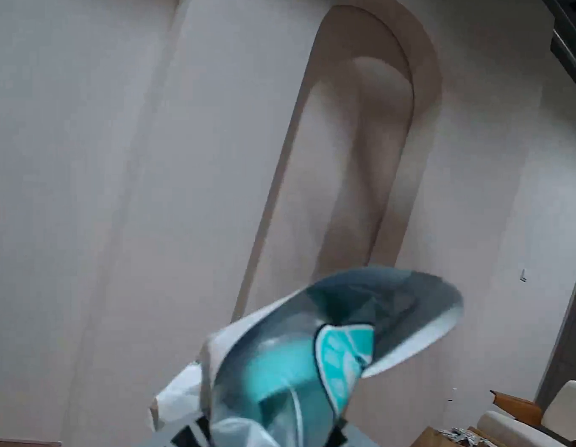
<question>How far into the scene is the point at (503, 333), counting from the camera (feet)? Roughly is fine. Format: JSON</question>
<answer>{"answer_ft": 10}</answer>
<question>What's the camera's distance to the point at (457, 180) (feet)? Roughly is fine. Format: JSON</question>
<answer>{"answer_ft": 7}</answer>
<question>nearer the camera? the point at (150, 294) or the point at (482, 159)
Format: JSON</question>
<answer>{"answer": "point at (150, 294)"}</answer>
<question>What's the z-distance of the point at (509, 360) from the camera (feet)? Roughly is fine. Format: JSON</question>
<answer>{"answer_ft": 10}</answer>
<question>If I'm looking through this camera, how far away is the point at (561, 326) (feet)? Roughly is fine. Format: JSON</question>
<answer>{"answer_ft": 12}</answer>
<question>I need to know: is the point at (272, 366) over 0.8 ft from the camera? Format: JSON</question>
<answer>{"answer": false}</answer>
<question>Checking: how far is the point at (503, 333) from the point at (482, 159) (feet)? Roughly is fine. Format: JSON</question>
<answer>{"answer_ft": 5}</answer>
